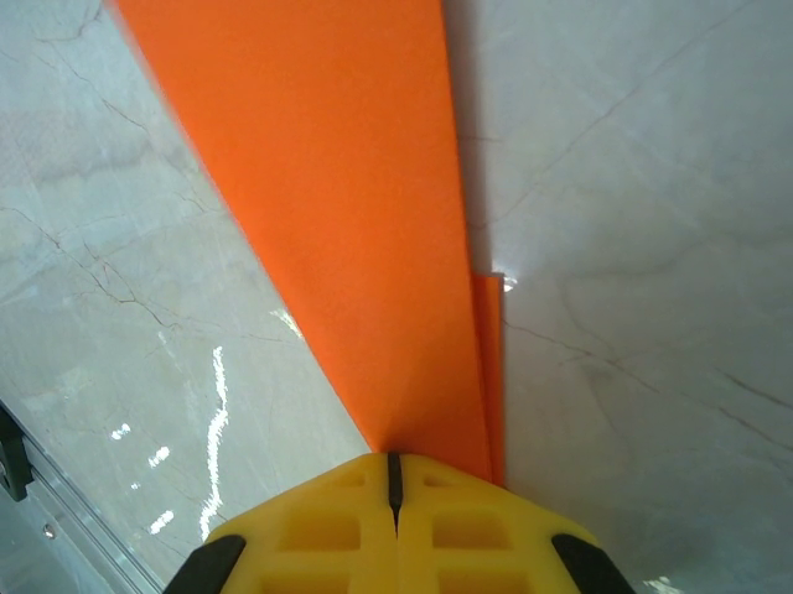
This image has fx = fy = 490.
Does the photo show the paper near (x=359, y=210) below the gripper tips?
no

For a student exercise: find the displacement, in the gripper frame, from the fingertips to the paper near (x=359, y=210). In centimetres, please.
left: 0.6 centimeters, up: 5.2 centimeters, forward: 0.5 centimeters

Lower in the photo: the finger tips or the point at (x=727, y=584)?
the point at (x=727, y=584)

